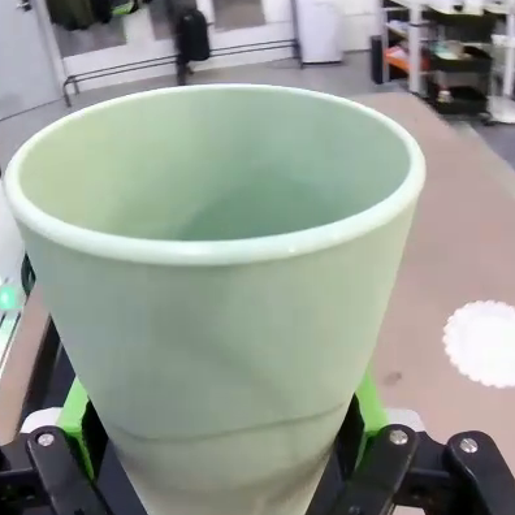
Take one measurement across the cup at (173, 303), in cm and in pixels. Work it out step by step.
Physical size ≈ 6.3 cm
Edges: (47, 303), (388, 303)
Apparent size = 388 - 47 = 341 px
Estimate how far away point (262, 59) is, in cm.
390.0
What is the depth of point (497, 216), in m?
0.481
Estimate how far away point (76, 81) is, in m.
3.922
